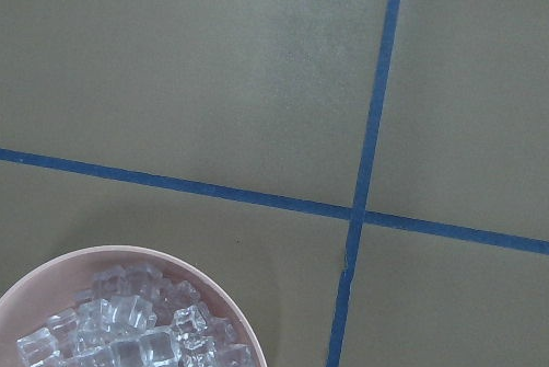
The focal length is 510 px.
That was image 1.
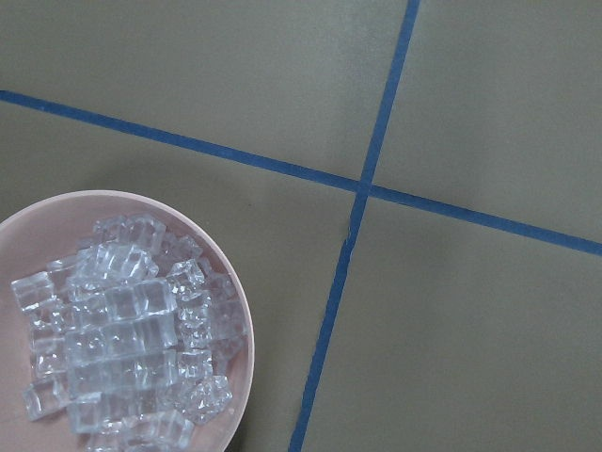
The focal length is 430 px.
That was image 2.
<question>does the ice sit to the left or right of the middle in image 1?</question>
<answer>left</answer>
